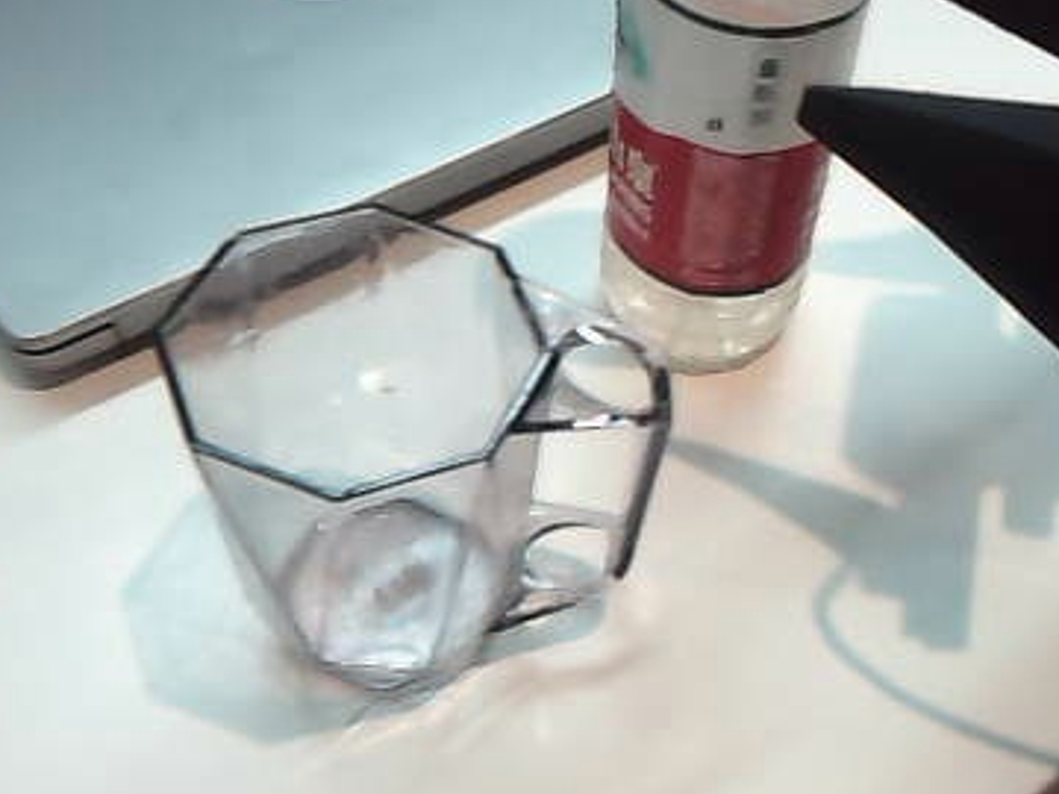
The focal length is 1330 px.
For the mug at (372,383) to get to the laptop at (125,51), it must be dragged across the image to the left.
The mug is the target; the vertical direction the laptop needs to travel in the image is down.
